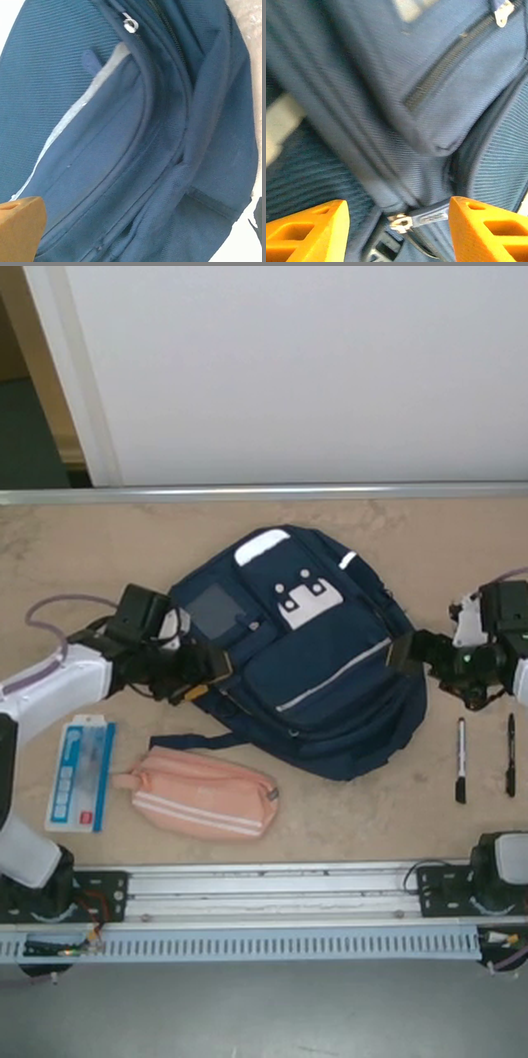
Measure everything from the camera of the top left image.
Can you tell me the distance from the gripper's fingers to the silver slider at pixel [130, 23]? About 110 mm straight-line.
